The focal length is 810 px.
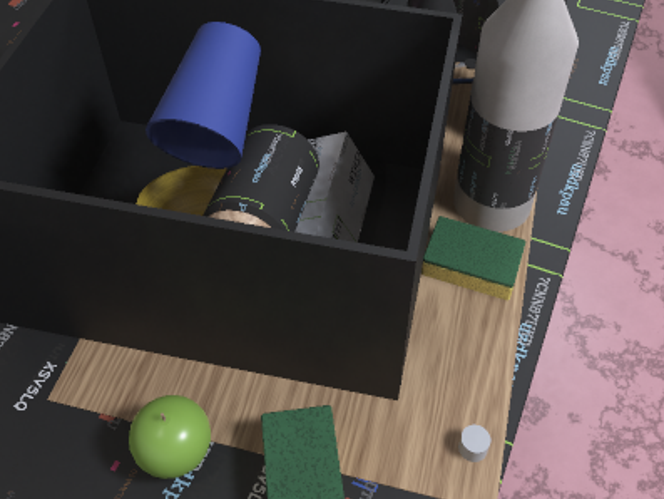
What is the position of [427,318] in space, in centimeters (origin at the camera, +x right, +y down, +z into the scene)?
(9.6, 6.9, 81.5)

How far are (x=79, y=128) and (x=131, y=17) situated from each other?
0.439ft

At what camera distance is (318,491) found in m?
0.67

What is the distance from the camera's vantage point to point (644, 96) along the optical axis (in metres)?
2.22

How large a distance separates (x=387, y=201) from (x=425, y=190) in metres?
0.28

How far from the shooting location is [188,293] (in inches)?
27.22

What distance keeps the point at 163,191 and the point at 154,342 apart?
157mm

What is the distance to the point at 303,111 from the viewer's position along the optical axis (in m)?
0.90

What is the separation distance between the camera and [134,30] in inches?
33.86

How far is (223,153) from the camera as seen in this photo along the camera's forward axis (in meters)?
0.73

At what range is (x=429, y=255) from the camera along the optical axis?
825 millimetres

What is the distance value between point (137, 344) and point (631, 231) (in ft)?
4.82

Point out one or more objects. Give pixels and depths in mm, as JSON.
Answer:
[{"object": "cup", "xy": [208, 99], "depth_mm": 665}, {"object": "bottle", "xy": [515, 99], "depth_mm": 727}, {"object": "sponge", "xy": [303, 473], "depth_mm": 681}]

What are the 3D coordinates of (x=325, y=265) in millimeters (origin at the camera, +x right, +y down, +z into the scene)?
(-5, 12, 614)

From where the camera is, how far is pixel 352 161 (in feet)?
2.76
